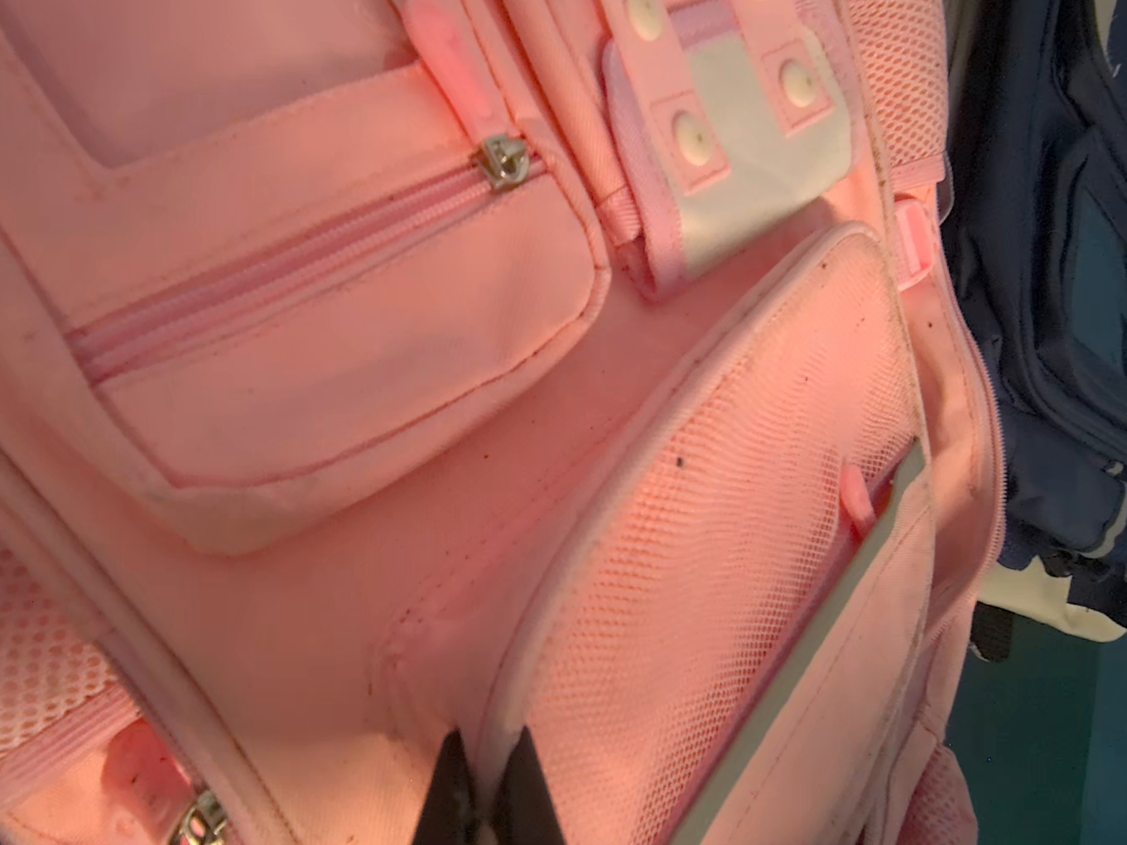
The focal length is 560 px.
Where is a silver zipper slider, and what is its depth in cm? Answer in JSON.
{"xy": [502, 160], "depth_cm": 11.6}
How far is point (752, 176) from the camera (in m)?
0.149
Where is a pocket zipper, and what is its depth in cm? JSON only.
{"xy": [142, 332], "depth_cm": 9.0}
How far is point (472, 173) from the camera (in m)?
0.114
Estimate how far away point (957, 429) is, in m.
0.224
